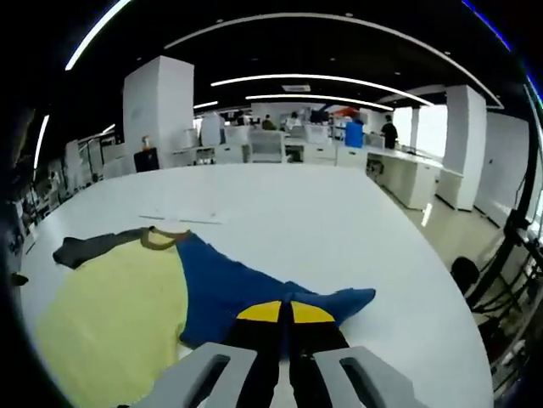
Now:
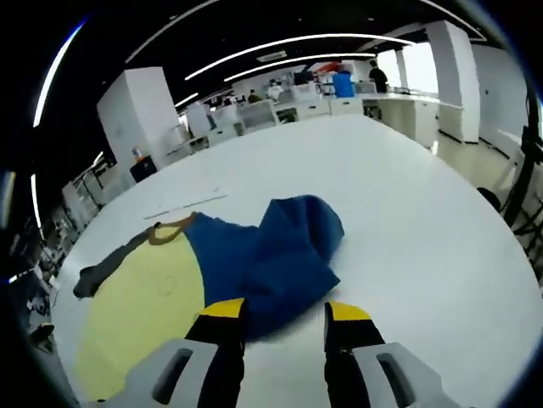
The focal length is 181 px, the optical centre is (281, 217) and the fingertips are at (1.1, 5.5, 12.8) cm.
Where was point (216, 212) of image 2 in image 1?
[209, 238]
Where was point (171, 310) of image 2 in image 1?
[154, 314]
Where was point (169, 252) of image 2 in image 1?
[159, 259]
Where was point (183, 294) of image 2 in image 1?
[167, 303]
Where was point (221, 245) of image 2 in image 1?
[210, 270]
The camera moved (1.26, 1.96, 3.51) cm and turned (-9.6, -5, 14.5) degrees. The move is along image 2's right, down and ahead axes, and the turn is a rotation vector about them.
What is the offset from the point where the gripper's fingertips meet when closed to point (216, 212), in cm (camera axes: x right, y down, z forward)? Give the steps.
In image 1: (209, 238)
Lens distortion: too large to triangulate
Depth by eye: about 30.2 cm
Right of the camera: about -11.3 cm
Down from the camera: about -0.8 cm
From the fingertips = (right, down, depth) - fingertips = (-11.3, -0.8, 30.2) - (1.1, 5.5, 12.8) = (-12.4, -6.3, 17.4) cm
Would closing now pinch that exact spot? no
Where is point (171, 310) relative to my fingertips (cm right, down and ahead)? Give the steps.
In image 1: (154, 314)
Lens distortion: too large to triangulate
Depth by eye: about 15.8 cm
Right of the camera: about -12.5 cm
Down from the camera: about 10.6 cm
From the fingertips = (right, down, depth) - fingertips = (-12.5, 10.6, 15.8) - (1.1, 5.5, 12.8) = (-13.6, 5.1, 3.0) cm
Would closing now pinch that exact spot? no
